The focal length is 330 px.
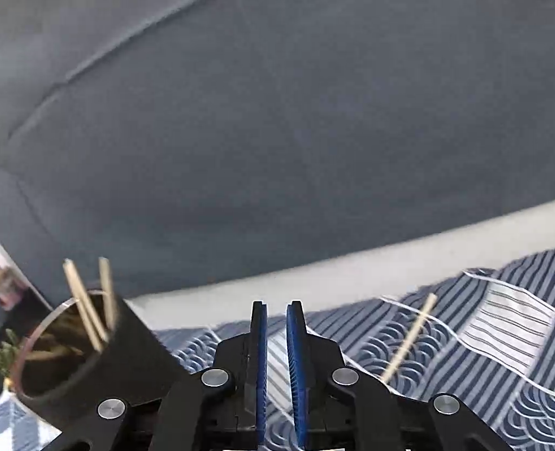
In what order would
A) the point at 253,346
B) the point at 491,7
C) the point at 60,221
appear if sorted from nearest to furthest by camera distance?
the point at 253,346
the point at 491,7
the point at 60,221

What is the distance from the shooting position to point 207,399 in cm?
7.3

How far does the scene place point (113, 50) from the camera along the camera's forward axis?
0.263 m

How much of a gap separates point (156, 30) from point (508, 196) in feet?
1.299

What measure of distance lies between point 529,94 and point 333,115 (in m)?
0.203

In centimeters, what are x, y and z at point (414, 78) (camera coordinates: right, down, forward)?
(12.1, -12.8, 25.4)

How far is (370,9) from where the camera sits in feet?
0.736

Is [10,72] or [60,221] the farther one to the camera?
[60,221]

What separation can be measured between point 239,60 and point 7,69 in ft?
0.997

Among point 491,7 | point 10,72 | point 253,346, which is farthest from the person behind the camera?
point 10,72

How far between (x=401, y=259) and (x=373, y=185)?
9.3cm

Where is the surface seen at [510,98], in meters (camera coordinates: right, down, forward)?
(0.223, -0.121, 0.244)

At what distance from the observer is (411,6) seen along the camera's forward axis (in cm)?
21.7

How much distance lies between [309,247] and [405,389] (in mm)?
192

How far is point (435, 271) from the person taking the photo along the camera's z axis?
321 mm

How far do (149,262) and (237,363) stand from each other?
1.219 ft

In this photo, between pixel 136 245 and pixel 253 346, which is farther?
pixel 136 245

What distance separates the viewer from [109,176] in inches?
13.79

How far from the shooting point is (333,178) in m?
0.322

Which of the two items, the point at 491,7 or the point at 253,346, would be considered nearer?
the point at 253,346

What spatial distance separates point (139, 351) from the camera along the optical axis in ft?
0.589

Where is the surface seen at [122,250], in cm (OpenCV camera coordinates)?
(-21.1, 3.4, 41.9)

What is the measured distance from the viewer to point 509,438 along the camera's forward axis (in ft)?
0.518
